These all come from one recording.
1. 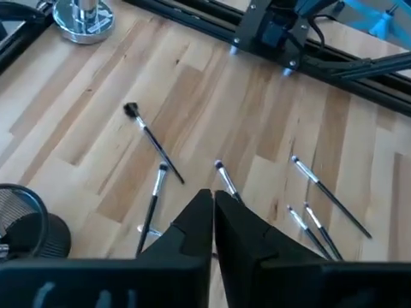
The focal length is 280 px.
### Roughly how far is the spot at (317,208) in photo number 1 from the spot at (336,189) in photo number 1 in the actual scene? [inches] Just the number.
1.9

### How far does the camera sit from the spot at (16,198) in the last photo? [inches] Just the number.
10.3

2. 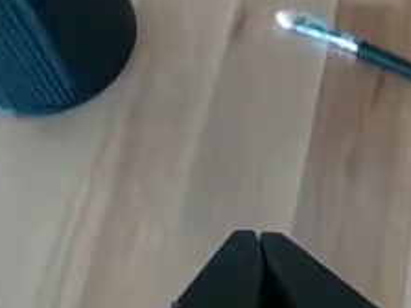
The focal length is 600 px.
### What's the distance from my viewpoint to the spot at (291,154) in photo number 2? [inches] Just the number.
9.3

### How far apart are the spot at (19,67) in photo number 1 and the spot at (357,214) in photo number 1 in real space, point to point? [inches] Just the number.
22.0

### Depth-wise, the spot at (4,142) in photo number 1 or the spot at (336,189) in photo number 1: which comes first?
spot at (4,142) in photo number 1

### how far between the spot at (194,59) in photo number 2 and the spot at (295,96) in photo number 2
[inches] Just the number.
1.8

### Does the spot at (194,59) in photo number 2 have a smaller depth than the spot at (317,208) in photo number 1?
Yes

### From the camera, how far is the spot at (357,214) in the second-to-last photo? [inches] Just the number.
16.2

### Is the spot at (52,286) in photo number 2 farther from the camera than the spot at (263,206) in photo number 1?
No

